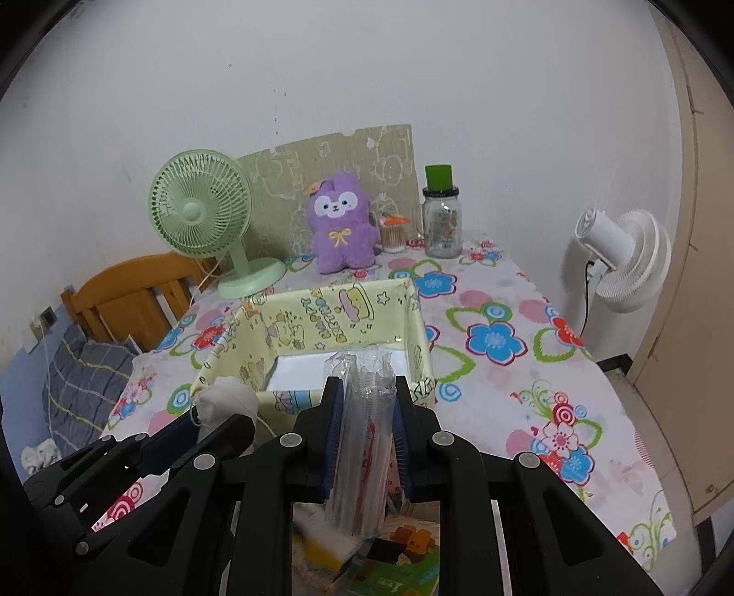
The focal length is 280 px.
Prompt: How far are pixel (346, 242) and the plastic pack @ (365, 440) from each other? Tell me briefly.
Response: Straight line: 0.474 metres.

Prompt: Does the plastic pack @ (365, 440) appear deeper in the image than pixel (346, 242)?
Response: no

Prompt: Where along the depth axis is pixel (147, 323), counting from the camera? Tell me briefly.
Response: 0.806 metres or so.

Prompt: Estimate how far from the lens pixel (183, 156) is. Answer in a sentence.
Response: I'd estimate 0.365 metres.

